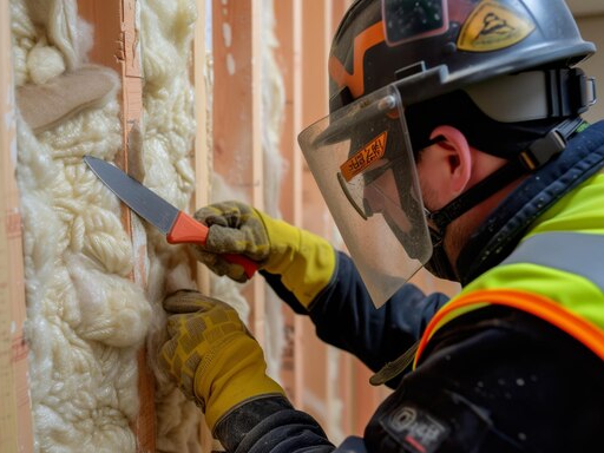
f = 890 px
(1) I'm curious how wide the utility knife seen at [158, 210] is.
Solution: 2.9 centimetres.
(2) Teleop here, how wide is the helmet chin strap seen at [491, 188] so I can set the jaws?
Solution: 1.7 centimetres.
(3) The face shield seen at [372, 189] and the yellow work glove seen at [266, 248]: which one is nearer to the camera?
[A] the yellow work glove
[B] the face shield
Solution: B
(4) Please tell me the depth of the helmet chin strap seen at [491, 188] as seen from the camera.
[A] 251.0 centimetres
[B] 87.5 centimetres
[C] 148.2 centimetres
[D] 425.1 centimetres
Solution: B
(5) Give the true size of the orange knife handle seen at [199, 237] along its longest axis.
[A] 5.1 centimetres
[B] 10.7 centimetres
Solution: B
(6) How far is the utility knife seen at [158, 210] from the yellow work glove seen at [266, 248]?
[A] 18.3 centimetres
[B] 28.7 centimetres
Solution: A
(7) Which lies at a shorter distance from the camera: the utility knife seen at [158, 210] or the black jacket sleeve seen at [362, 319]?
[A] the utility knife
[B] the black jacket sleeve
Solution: A
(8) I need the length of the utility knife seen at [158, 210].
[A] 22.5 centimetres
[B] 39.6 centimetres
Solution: A
